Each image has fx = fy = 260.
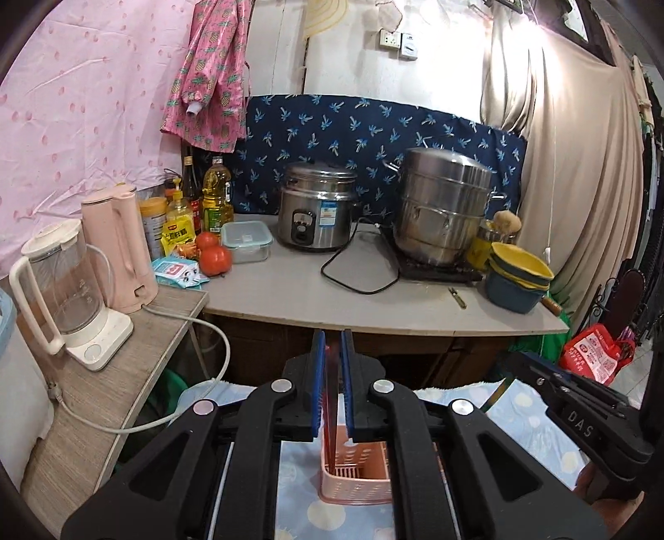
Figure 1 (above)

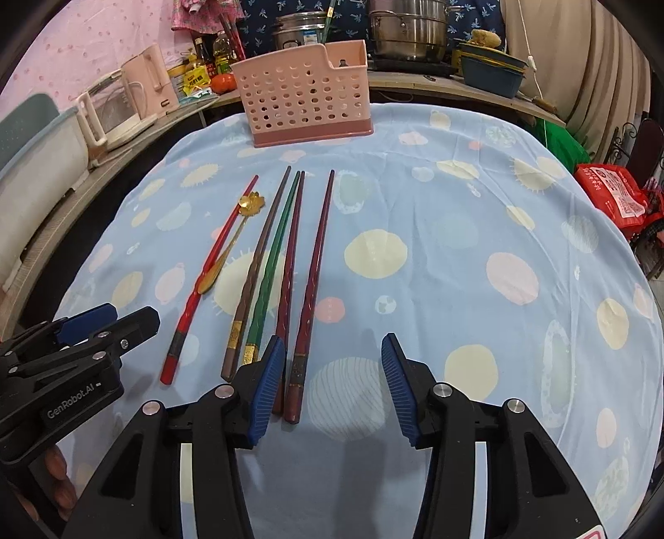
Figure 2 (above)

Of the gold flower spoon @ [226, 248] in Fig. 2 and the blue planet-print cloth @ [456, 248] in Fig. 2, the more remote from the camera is the gold flower spoon.
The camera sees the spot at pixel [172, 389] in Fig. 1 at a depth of 535 millimeters.
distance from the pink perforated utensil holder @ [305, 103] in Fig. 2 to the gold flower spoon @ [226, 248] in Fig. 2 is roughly 237 millimeters
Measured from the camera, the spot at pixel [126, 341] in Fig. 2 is 104 millimeters away.
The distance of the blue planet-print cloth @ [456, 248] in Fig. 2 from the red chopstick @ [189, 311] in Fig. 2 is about 211 millimeters.
